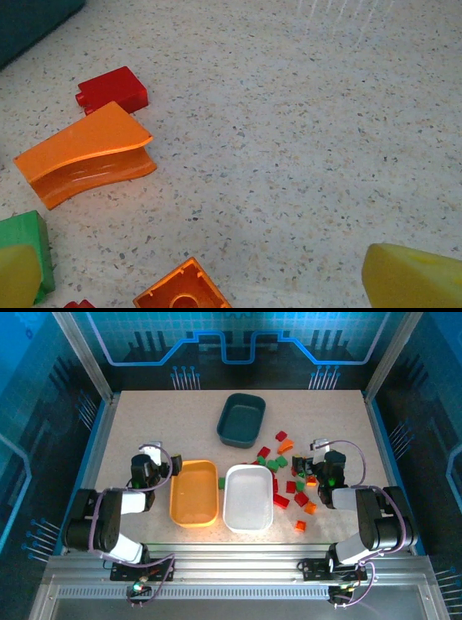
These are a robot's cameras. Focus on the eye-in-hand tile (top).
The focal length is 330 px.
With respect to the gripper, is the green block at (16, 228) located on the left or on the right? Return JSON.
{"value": "left"}
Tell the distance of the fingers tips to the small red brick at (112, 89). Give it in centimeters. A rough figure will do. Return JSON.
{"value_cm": 16}
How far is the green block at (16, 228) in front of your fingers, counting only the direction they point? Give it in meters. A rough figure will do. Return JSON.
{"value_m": 0.06}
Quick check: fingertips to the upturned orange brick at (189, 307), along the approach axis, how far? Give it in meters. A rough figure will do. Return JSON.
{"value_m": 0.02}
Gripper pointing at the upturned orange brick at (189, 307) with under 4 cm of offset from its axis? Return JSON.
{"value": false}
